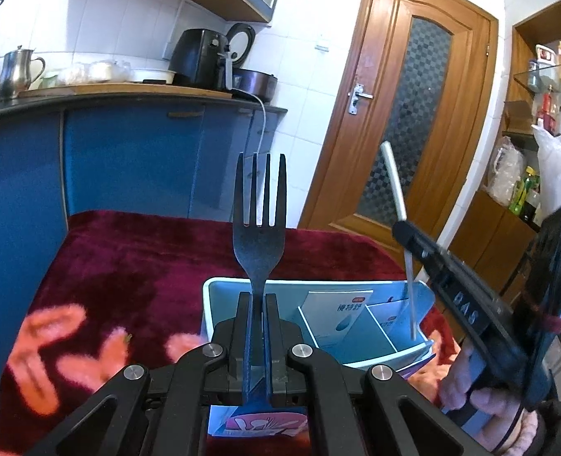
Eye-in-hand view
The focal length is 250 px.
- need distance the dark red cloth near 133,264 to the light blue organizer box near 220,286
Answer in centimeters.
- around 19.8 centimeters
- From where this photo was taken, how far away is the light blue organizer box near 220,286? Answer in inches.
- around 5.5 inches
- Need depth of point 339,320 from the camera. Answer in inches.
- around 7.4 inches
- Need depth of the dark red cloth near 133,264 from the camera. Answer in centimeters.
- around 27.5 centimeters
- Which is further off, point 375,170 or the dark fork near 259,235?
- point 375,170
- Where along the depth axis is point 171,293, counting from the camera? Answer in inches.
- around 10.2 inches
